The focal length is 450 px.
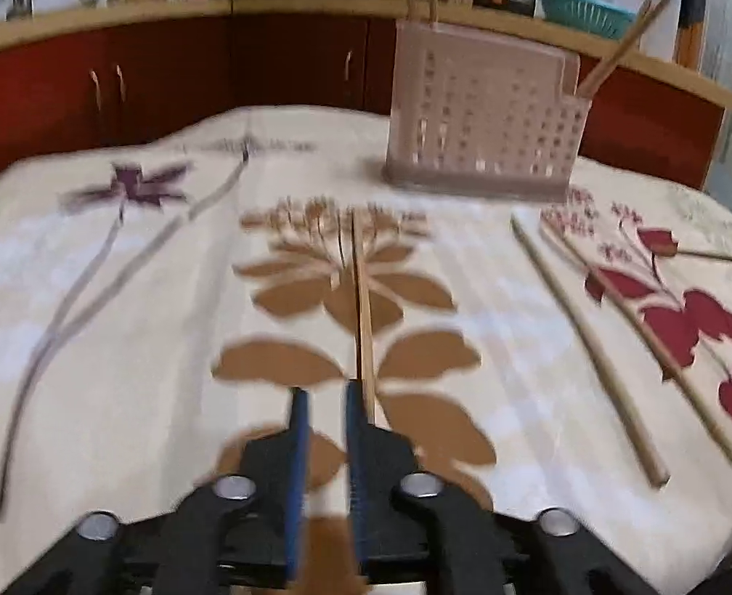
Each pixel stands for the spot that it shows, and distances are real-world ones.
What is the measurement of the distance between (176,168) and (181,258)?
16.7cm

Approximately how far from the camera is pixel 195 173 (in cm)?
37.7

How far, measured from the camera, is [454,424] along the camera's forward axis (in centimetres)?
18.6

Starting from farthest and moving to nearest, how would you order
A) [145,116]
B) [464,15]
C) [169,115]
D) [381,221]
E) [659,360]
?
[169,115] → [145,116] → [464,15] → [381,221] → [659,360]

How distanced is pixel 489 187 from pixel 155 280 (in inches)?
11.40

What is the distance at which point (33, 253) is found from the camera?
0.826 feet

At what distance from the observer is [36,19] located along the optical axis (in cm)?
44.7

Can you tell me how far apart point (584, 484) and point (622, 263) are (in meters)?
0.228

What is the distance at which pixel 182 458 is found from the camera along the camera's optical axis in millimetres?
153

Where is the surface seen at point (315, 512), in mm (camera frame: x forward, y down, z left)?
(145, 77, 17)

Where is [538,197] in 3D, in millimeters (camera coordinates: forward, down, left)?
(395, -94, -166)

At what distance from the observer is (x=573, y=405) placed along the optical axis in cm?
19.8

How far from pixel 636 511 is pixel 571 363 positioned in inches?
3.60

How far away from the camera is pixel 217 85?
3.061ft

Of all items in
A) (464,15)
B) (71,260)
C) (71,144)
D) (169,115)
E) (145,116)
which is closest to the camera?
(71,260)

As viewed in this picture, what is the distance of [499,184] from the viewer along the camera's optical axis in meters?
0.383

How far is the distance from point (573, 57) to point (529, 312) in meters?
0.287

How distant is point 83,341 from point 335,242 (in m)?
0.171

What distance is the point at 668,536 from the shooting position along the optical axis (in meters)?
0.137

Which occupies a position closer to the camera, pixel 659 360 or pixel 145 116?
pixel 659 360

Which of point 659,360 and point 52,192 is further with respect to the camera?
point 52,192

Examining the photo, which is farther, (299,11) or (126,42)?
(299,11)

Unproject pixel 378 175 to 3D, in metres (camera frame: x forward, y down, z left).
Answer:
(0.406, -0.114, -0.013)
